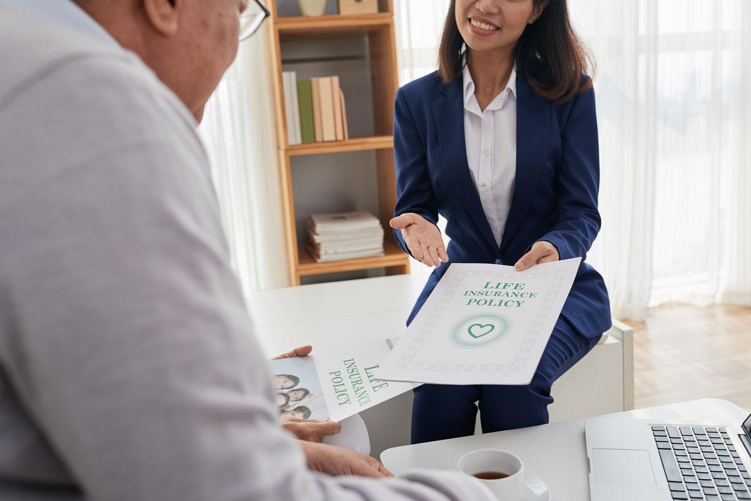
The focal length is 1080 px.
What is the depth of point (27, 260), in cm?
116.4
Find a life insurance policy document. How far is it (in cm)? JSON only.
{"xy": [482, 325], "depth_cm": 171.5}
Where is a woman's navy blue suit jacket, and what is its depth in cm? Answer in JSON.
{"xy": [536, 185], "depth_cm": 212.8}
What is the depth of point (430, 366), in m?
1.65
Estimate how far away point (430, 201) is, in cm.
222.0
